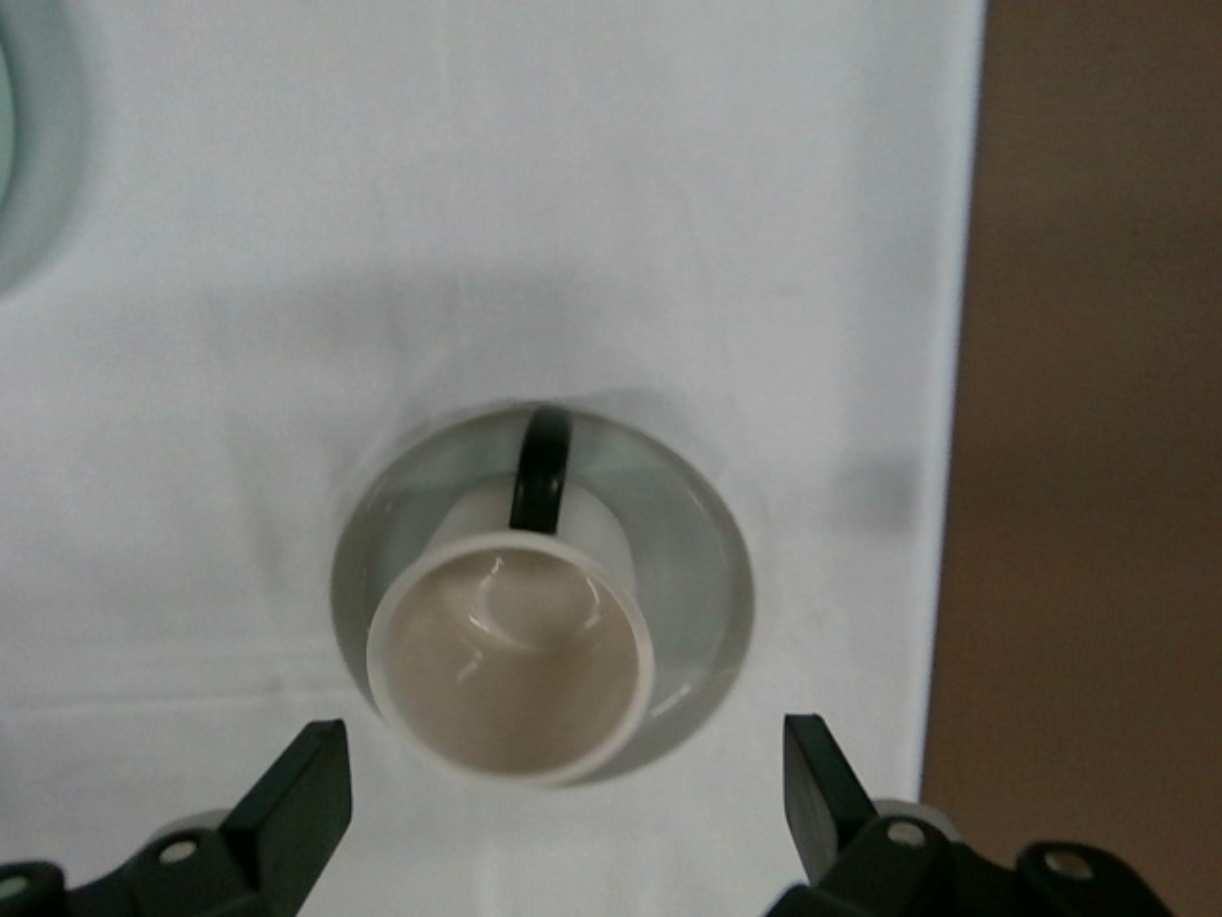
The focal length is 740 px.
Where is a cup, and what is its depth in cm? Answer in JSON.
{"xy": [510, 648], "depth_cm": 33.8}
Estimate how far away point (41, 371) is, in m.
0.31
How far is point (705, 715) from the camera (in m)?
0.35
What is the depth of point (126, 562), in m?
0.33
